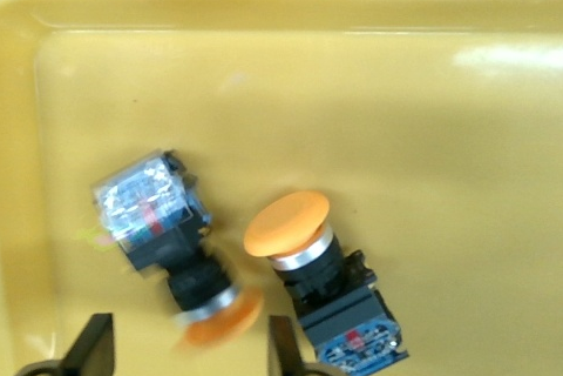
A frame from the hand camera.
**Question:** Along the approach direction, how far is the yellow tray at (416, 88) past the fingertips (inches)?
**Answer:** 1.3 in

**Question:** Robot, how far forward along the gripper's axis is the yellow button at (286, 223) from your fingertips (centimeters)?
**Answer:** 2.2 cm

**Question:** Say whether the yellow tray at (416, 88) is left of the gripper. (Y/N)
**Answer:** N

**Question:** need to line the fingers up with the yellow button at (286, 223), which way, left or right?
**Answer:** right

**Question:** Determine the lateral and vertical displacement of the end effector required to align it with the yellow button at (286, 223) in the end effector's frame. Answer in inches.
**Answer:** right by 1.4 in, up by 1.5 in

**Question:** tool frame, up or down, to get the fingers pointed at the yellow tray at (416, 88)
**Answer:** up

